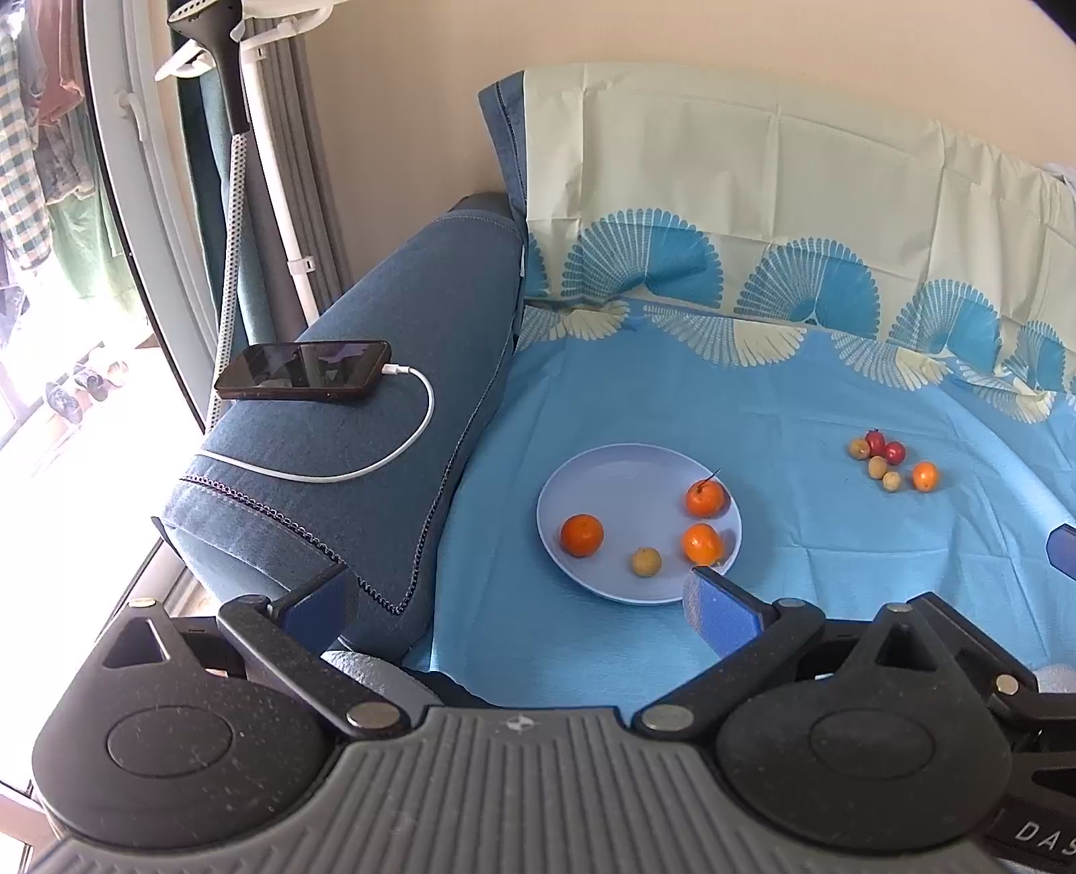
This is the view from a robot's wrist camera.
Taking the pale blue plate seen at 626,471 as the fixed target, in which direction, right or left, must the small orange seen at 925,476 travel within the frame?

Left

Right or left: which way would the phone need to move to be horizontally centred in the frame?

Right

Is the pale blue plate seen at 626,471 small enough across to fit between gripper fingers set to 48 centimetres? True or false?

True

